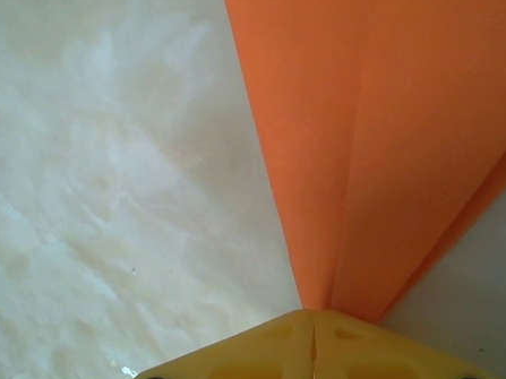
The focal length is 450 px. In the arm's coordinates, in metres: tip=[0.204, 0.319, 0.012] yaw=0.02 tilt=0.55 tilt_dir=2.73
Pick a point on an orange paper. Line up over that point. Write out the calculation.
Orange paper: at (410, 22)
Going straight down, the gripper lands at: (325, 321)
Gap right in the picture: about 0.017 m
Gap up in the picture: about 0.062 m
Picture right, in the arm's axes = (cos(yaw), sin(yaw)) = (cos(0.02), sin(0.02)) = (1.000, 0.020)
Picture up, in the arm's axes = (-sin(yaw), cos(yaw)) = (-0.020, 1.000)
Move = gap right * picture right + gap up * picture up = 0.017 * (1.000, 0.020) + 0.062 * (-0.020, 1.000) = (0.016, 0.062) m
Target = tip + move = (0.204, 0.319) + (0.016, 0.062) = (0.220, 0.381) m
Distance to move = sqrt(0.016^2 + 0.062^2) = 0.064 m
Lined up before the move (within 0.02 m)? 0.064 >= 0.02, so no
